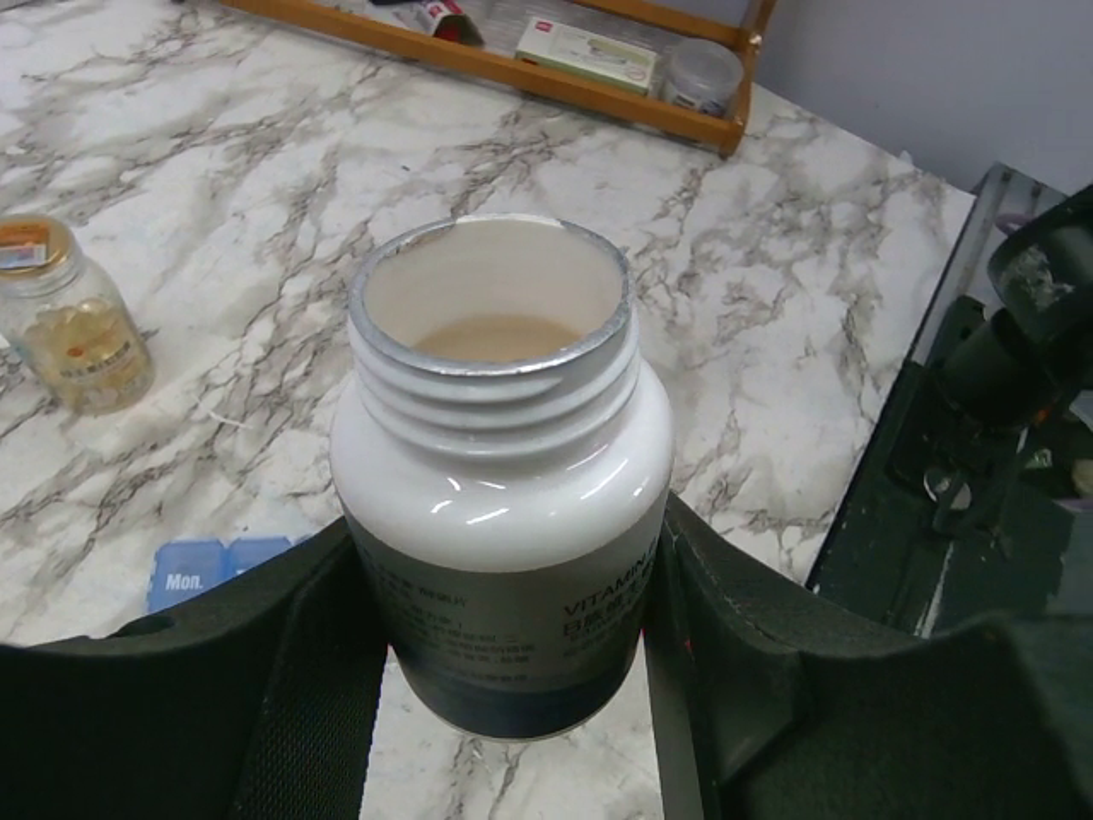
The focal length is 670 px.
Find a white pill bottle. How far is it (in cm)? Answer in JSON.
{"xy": [502, 486], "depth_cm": 8.2}
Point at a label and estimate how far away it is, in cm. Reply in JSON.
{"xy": [24, 240], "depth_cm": 27.8}
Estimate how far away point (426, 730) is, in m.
0.291
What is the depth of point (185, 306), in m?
0.389
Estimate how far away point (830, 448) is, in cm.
41.6
